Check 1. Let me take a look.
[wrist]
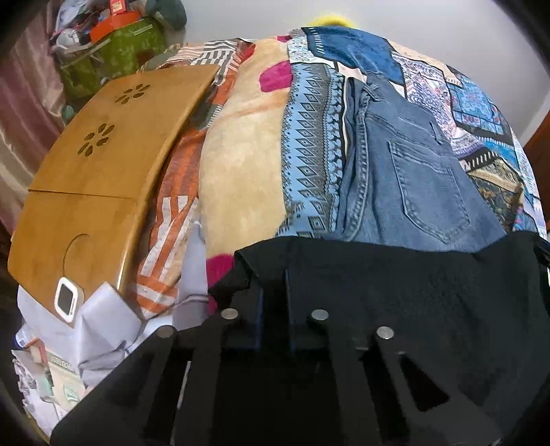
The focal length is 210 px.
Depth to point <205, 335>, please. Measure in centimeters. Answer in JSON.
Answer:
{"estimate_cm": 6.4}
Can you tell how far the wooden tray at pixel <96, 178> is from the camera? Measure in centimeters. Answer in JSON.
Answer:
{"estimate_cm": 20.1}
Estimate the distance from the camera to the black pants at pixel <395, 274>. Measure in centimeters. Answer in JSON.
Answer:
{"estimate_cm": 12.9}
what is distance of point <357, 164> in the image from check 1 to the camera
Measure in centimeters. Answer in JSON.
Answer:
{"estimate_cm": 21.5}
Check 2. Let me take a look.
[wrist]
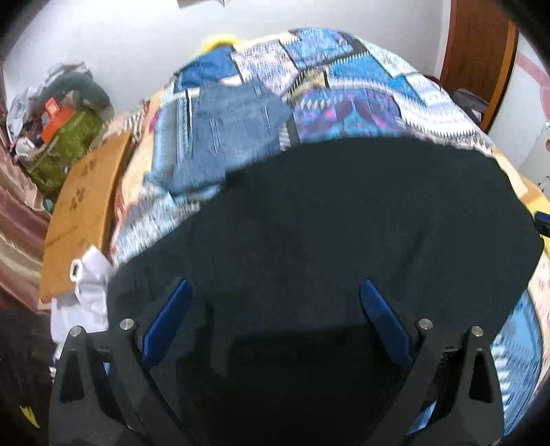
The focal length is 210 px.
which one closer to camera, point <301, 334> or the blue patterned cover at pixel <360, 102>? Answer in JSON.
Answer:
{"estimate": "point <301, 334>"}
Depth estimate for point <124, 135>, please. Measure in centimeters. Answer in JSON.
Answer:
{"estimate_cm": 50.6}
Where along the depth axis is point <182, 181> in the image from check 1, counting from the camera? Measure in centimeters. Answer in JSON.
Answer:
{"estimate_cm": 25.0}
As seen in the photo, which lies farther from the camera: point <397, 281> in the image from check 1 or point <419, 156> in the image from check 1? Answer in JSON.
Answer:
{"estimate": "point <419, 156> in the image from check 1"}
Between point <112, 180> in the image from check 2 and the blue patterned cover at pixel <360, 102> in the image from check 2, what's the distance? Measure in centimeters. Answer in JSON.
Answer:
{"estimate_cm": 55.0}
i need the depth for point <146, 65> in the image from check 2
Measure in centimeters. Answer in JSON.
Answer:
{"estimate_cm": 90.1}
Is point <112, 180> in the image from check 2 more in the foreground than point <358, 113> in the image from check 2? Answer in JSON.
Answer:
{"estimate": false}
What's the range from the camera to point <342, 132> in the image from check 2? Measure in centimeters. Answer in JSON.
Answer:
{"estimate_cm": 23.2}
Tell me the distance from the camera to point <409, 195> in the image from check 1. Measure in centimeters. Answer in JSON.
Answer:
{"estimate_cm": 20.5}
